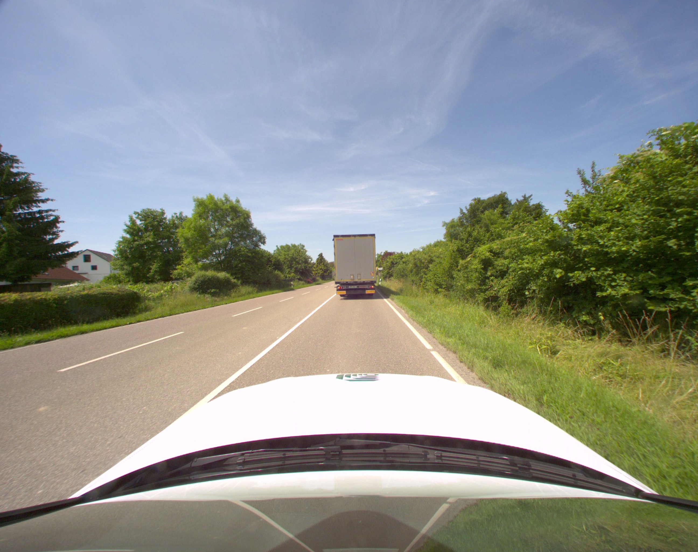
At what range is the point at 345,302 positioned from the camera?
14.3m

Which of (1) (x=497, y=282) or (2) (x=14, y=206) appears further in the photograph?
(2) (x=14, y=206)

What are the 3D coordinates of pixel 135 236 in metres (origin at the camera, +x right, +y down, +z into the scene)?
(-37.16, -6.36, 44.32)

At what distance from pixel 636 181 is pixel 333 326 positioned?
289 inches

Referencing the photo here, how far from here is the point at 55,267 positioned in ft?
81.4

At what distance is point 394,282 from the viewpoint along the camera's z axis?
30.8 meters

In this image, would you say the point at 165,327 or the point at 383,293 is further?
the point at 383,293

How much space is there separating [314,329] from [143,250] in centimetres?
5241

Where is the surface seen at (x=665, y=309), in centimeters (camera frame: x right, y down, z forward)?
(692, 78, 581)

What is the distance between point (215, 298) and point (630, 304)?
21801mm

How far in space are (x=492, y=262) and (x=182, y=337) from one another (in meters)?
10.7

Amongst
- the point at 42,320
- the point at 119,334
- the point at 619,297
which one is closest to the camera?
the point at 619,297

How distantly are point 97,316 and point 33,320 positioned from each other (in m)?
2.26

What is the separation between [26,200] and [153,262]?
864 inches

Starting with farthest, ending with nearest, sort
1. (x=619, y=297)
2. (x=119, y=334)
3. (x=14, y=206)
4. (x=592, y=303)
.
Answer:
(x=14, y=206) → (x=119, y=334) → (x=592, y=303) → (x=619, y=297)

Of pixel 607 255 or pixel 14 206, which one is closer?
pixel 607 255

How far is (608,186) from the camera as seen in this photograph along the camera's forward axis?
6.91 metres

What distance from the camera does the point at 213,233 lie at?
1076 inches

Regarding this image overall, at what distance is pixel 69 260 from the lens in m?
25.8

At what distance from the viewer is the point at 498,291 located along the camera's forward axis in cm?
985

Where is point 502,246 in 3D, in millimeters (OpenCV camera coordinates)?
(5756, -1069, 10086)

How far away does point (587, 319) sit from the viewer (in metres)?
6.64

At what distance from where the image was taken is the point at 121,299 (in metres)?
13.4
